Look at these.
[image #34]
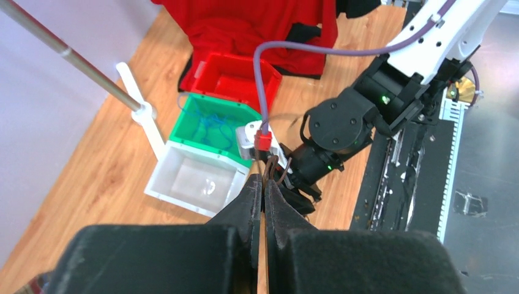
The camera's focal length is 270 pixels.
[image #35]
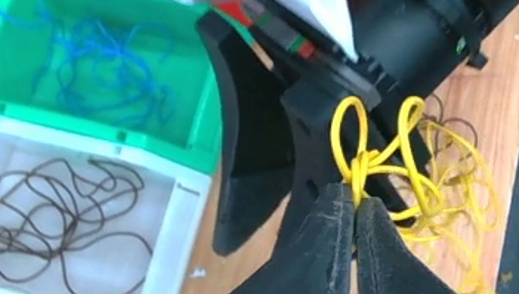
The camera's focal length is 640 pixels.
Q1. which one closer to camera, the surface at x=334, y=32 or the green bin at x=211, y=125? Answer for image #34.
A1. the surface at x=334, y=32

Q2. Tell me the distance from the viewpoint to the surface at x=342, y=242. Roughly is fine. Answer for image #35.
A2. 11 centimetres

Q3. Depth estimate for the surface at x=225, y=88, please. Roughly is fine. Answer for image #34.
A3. 68 centimetres

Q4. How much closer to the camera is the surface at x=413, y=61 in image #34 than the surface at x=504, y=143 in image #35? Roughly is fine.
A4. 20 centimetres

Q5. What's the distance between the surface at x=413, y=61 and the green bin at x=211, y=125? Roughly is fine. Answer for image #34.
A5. 46 centimetres

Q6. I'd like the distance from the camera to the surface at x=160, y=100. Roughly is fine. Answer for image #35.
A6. 54 centimetres

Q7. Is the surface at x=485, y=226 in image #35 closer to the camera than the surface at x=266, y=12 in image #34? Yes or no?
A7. yes

